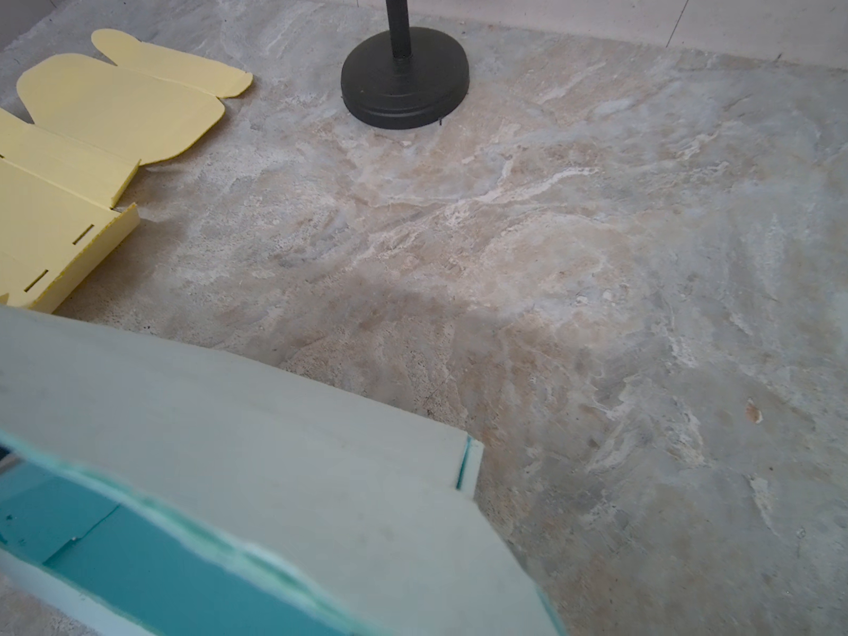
**On which side, left or right, of the fingers is the yellow cardboard blank near (79,166)?**
left

**I want to know how far the yellow cardboard blank near (79,166) is from the camera. Give it in centimeters. Round it. Say it as you would aloud.**
thirty-one centimetres

**vertical gripper-frame offset to the yellow cardboard blank near (79,166), in centimeters? Round it. Say it as you would aloud.**
up by eight centimetres

